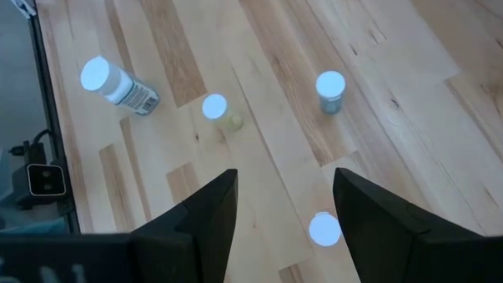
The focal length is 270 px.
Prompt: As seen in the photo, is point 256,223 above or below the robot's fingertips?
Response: below

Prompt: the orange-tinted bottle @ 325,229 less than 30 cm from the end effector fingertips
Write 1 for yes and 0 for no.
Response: 1

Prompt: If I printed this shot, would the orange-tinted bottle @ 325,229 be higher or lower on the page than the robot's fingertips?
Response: lower

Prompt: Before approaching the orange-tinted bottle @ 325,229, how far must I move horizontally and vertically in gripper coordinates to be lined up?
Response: right 4.3 cm, down 9.9 cm

